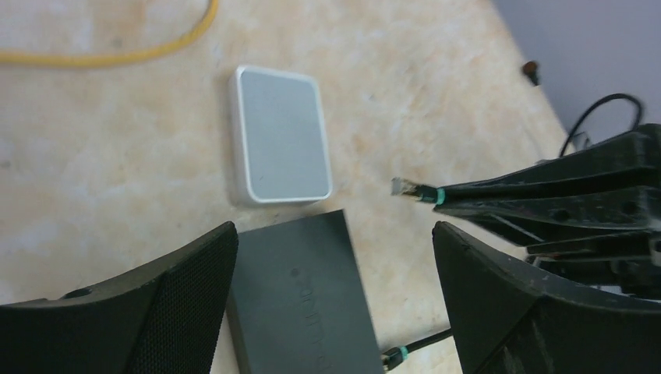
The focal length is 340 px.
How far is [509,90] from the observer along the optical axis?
1.708ft

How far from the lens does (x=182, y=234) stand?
0.732 feet

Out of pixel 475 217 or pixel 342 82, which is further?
pixel 342 82

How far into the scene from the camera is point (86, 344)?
5.9cm

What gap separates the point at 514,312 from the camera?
82 millimetres

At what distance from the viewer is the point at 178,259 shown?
99 mm

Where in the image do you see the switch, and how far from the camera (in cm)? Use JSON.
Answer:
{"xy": [300, 296], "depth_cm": 23.2}

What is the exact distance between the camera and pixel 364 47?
14.20 inches

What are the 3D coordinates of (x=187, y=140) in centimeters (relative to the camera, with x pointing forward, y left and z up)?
(23.7, 10.5, 3.3)

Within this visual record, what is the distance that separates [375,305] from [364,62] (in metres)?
0.24

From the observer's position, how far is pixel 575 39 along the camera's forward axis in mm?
571

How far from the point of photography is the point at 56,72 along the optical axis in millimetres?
203

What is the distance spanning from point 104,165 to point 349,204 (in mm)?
186

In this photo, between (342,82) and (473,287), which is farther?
(342,82)

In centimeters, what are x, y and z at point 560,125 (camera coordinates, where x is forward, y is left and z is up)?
(59.9, -40.2, 11.2)

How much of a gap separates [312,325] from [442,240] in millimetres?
135

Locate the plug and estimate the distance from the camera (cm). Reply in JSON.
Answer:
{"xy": [405, 187], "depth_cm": 22.4}

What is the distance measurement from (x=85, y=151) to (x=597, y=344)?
25.0 centimetres

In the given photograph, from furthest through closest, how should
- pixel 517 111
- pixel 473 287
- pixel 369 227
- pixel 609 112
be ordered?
pixel 609 112 > pixel 517 111 > pixel 369 227 > pixel 473 287
